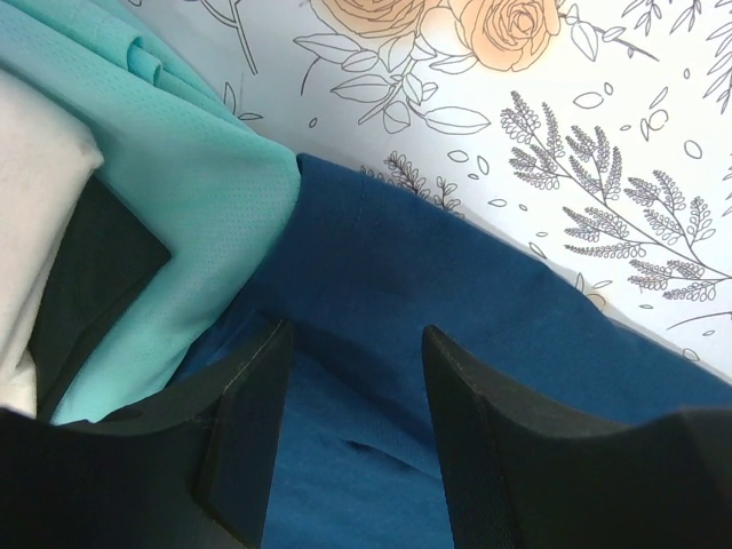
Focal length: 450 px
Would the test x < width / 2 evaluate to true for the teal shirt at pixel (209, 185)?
yes
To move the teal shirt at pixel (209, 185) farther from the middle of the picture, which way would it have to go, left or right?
left
